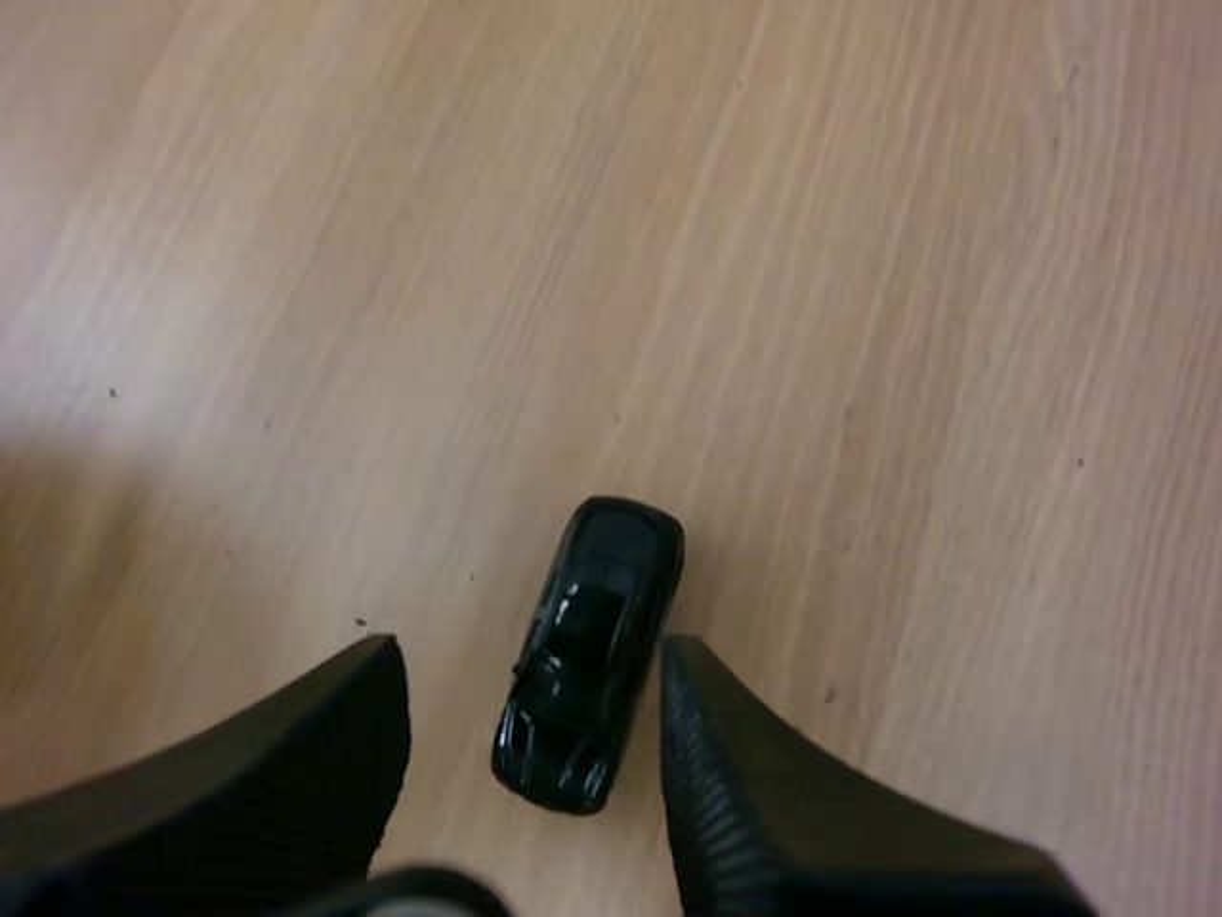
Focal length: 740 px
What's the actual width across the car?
2.6 centimetres
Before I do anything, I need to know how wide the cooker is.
This photo doesn't show any cooker.
